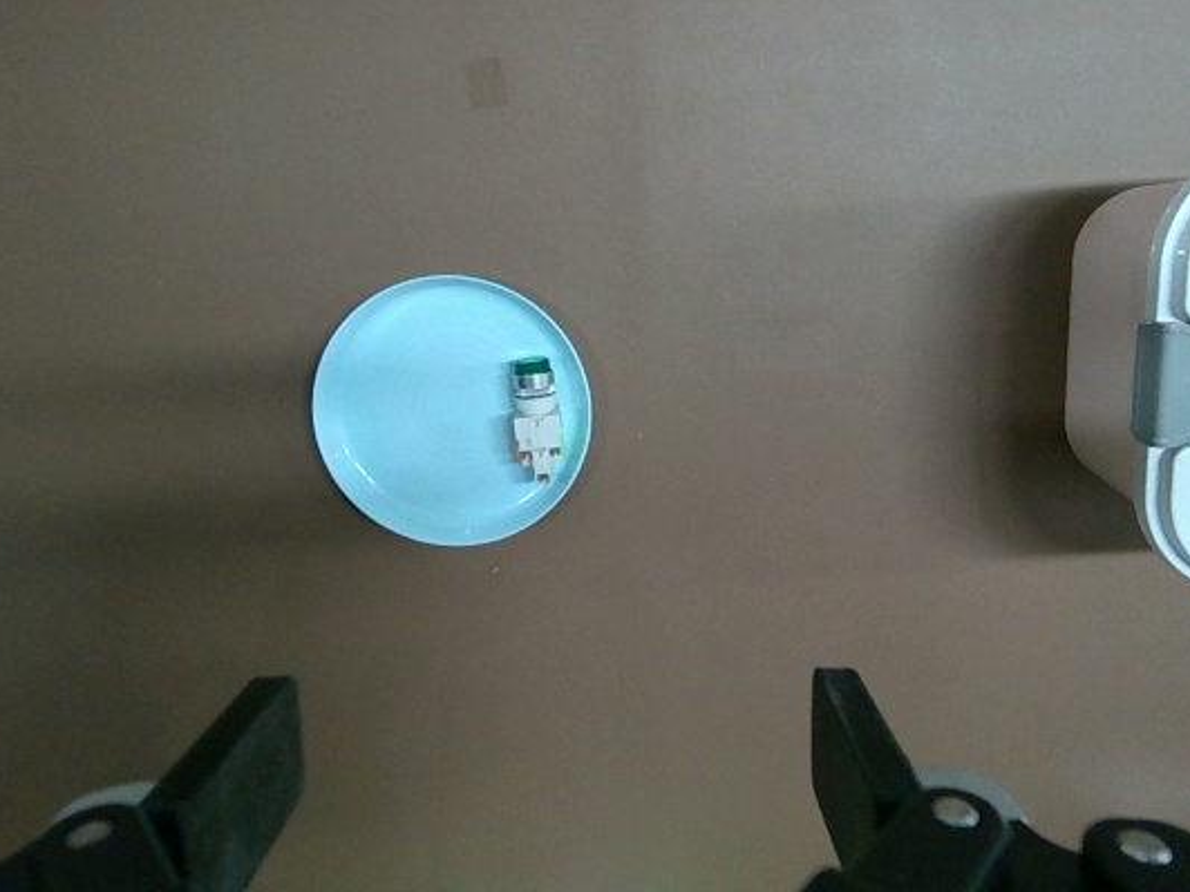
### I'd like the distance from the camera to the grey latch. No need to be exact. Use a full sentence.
The grey latch appears at a camera distance of 435mm.

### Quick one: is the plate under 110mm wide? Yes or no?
No.

